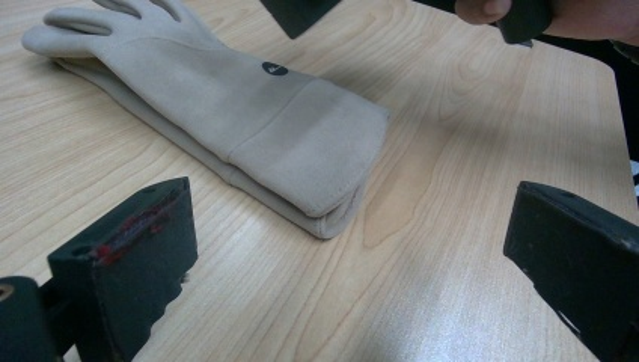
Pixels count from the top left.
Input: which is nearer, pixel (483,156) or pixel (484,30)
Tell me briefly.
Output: Should be pixel (483,156).
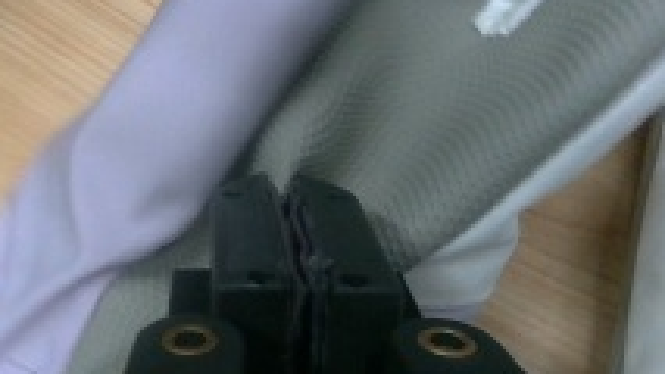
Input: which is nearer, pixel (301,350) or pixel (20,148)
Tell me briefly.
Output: Should be pixel (301,350).
